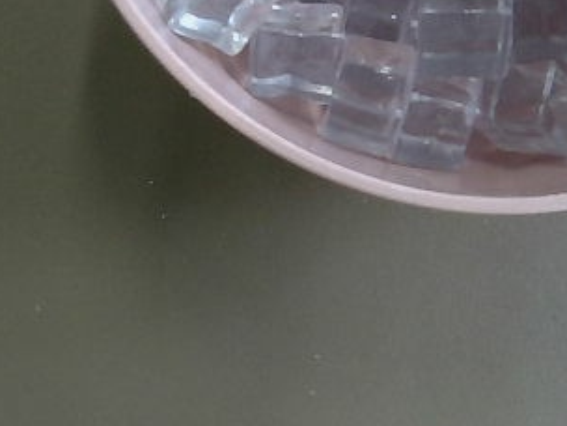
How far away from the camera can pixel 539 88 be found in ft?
0.747

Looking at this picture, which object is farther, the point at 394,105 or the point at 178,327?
the point at 178,327

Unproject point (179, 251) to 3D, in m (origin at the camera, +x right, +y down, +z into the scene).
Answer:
(-0.033, 0.012, 0.283)

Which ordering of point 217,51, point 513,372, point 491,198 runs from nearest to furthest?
point 491,198 < point 217,51 < point 513,372

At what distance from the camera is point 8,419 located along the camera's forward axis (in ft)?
0.926

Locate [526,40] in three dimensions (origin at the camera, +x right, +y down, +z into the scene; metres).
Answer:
(0.065, -0.046, 0.228)

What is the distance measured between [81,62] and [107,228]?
55 mm

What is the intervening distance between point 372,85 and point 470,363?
102 millimetres

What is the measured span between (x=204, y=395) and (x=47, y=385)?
0.164 ft

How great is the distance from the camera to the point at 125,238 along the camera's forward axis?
28.4 centimetres

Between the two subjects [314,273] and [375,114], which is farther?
[314,273]

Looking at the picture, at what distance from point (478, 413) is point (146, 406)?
0.108 meters

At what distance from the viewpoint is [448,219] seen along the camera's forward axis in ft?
0.920

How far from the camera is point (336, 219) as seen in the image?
0.282 m

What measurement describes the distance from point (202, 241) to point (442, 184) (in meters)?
0.095

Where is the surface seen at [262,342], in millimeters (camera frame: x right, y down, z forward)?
(-7, 42, 280)

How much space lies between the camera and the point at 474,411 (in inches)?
10.88

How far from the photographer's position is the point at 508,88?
0.231 metres

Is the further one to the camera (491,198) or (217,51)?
(217,51)

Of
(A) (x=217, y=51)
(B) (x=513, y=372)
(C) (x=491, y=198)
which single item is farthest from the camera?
(B) (x=513, y=372)

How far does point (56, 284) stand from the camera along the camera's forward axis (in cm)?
28.4

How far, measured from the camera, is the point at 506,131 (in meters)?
0.234
